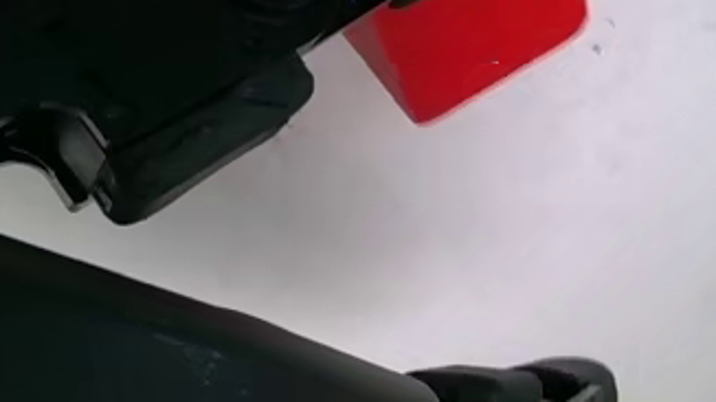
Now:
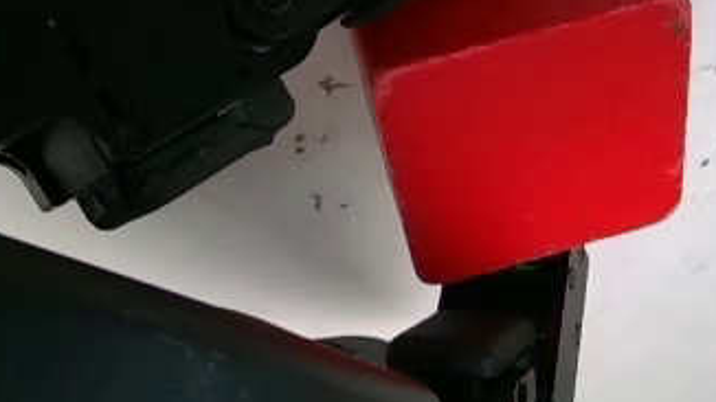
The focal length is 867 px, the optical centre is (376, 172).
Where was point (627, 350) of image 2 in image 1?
[573, 267]
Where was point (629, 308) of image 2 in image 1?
[565, 218]
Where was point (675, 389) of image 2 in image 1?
[624, 308]
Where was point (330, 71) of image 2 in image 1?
out of view
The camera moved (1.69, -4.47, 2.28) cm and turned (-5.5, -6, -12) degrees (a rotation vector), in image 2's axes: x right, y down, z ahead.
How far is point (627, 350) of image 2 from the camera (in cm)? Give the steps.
Same point in image 1: (573, 267)
Lens distortion: small
Corrected for the turn = (573, 267) rotated by (5.5, 6, 12) degrees = (652, 235)
Disparity in y = 235 - 350 = -115 px
Pixels from centre = 235 - 172 = 63 px
Depth = (focal length × move down - pixels from centre × move ahead) / disparity = (867 × (-4.47) - 63 × 2.28) / (-115) = (-3875.49 - 143.64) / (-115) = -4019.13 / (-115) = 34.9 cm
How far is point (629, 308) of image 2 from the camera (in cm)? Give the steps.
Same point in image 1: (565, 218)
Lens distortion: small
Corrected for the turn = (565, 218) rotated by (5.5, 6, 12) degrees = (656, 184)
Disparity in y = 184 - 308 = -124 px
Pixels from centre = 184 - 172 = 12 px
Depth = (focal length × move down - pixels from centre × move ahead) / disparity = (867 × (-4.47) - 12 × 2.28) / (-124) = (-3875.49 - 27.36) / (-124) = -3902.85 / (-124) = 31.5 cm
